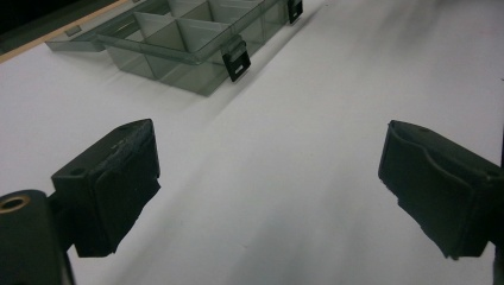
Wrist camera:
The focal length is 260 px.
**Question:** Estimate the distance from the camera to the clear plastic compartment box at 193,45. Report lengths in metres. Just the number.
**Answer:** 0.248

